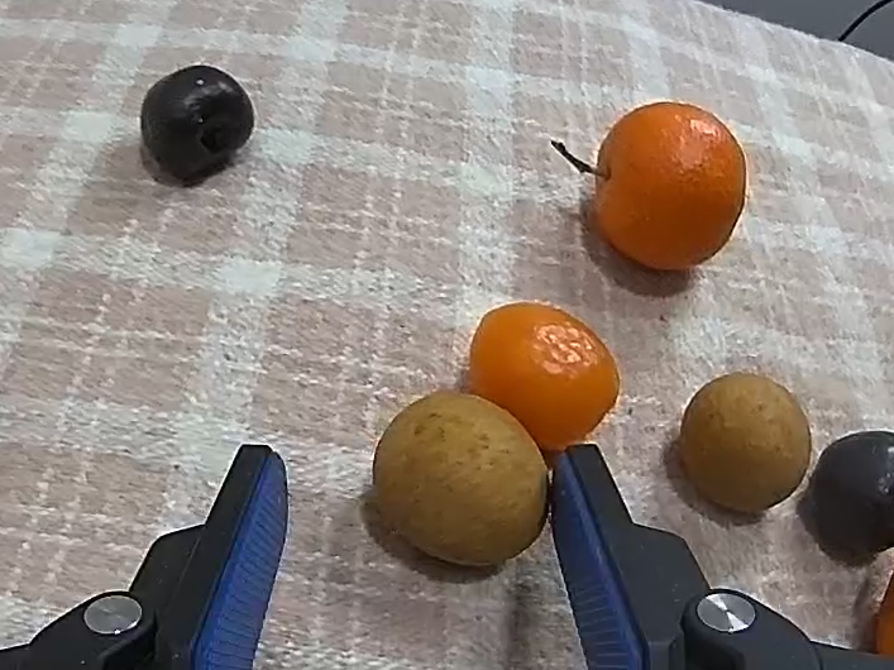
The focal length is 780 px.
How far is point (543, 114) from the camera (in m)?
0.202
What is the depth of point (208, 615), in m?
0.079
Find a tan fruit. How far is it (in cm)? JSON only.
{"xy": [747, 444], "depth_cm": 12.7}
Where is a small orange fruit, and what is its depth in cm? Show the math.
Position in the image: (536, 359)
Endpoints: (480, 320), (604, 417)
Apparent size = √((604 - 480)² + (417 - 320)²) = 157 px
Actual size ≈ 2.8 cm
Distance from the camera = focal length × actual size / apparent size = 780 × 2.8 / 157 = 13.9 cm
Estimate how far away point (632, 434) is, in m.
0.146
